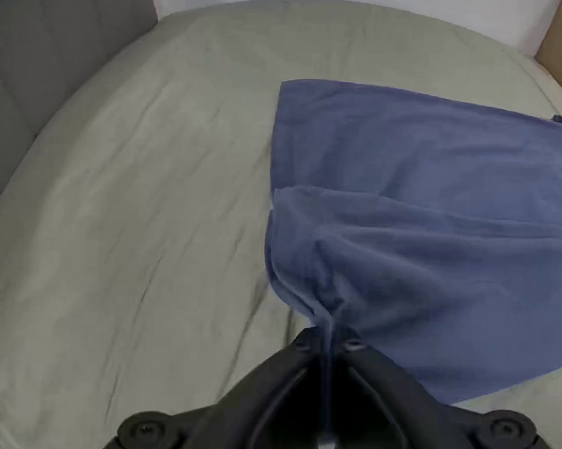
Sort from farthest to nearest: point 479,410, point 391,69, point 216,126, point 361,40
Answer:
point 361,40 > point 391,69 > point 216,126 > point 479,410

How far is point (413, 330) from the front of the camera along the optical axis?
5.78 inches

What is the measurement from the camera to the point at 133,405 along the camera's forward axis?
0.439 feet

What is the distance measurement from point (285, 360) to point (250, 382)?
0.016m

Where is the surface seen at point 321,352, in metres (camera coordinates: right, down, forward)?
(0.014, 0.048, 0.085)

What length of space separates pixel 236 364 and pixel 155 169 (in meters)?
0.194

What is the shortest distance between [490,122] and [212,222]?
0.371m

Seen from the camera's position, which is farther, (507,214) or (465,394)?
(507,214)

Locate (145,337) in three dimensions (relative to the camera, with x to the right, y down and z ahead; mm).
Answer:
(-102, 80, 158)

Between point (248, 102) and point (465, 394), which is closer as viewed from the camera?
point (465, 394)

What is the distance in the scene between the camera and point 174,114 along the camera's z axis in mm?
278

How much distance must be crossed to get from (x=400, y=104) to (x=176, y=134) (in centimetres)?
26.5

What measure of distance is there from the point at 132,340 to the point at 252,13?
734 millimetres

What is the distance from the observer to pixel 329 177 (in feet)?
0.688

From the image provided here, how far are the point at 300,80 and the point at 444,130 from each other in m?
0.191

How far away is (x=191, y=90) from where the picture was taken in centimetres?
30.4

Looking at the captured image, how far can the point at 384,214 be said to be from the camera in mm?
182

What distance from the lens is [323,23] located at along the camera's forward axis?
1.431 ft

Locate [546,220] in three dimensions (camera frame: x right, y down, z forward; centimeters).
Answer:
(28.1, -0.5, 16.7)

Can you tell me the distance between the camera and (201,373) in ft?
0.475

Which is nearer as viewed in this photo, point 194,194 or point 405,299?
point 405,299

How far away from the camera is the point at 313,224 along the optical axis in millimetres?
179

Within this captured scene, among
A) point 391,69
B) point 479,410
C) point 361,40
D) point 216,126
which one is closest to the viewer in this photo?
point 479,410
